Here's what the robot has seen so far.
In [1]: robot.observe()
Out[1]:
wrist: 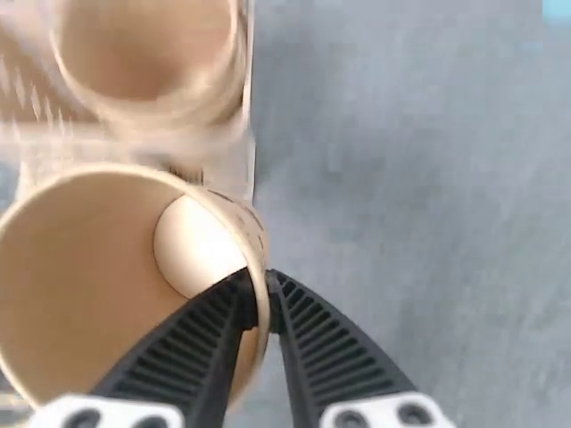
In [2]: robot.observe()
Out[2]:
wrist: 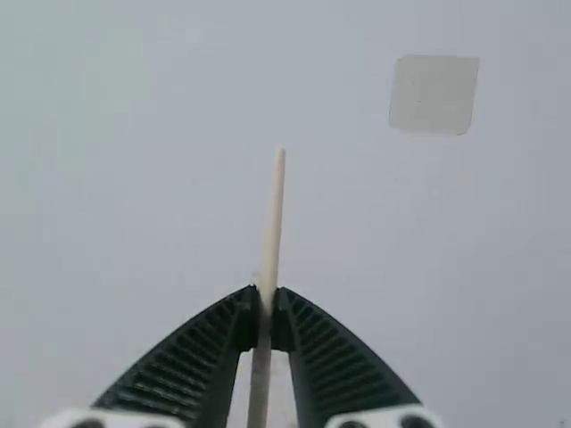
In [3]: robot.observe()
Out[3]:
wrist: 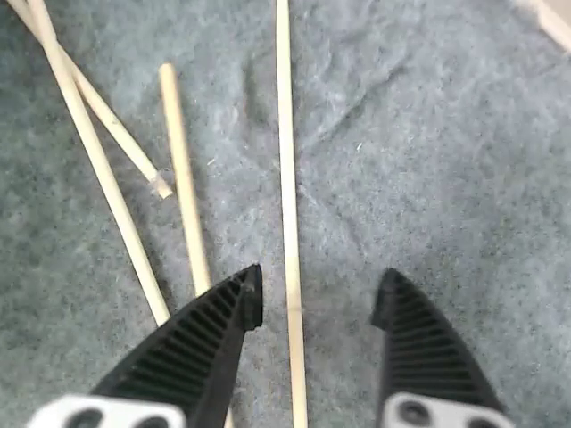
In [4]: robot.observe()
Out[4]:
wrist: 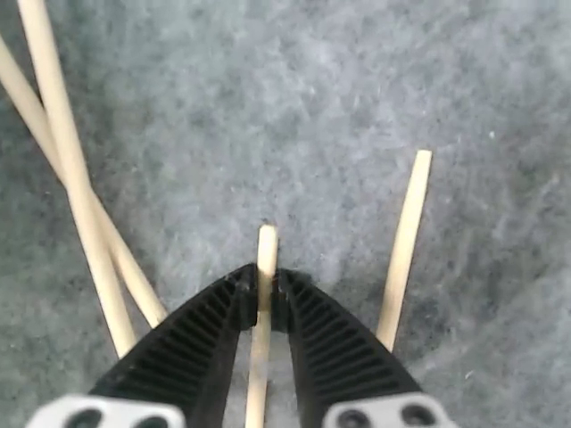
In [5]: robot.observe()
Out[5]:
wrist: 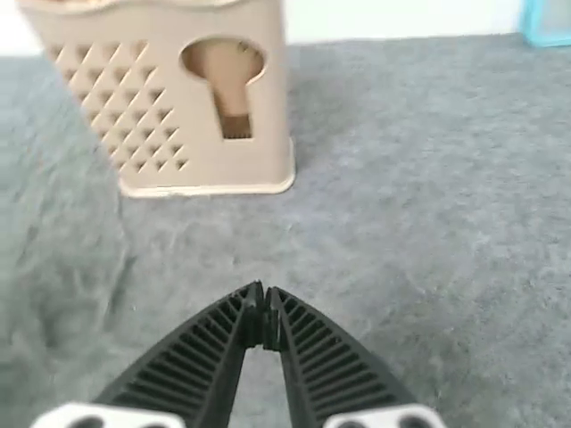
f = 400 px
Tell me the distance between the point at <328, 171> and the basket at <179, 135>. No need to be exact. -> Just about 5 in.
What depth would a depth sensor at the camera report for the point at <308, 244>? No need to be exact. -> I'd say 11 in.
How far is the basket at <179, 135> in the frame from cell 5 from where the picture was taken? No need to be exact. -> Around 11 in.
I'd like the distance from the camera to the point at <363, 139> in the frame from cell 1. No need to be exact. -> The camera is 14 in from the point at <363, 139> in the frame from cell 1.
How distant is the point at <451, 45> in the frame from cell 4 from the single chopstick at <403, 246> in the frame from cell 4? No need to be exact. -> ~2 in
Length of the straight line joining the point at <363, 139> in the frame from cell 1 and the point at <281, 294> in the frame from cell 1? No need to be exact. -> ~10 in
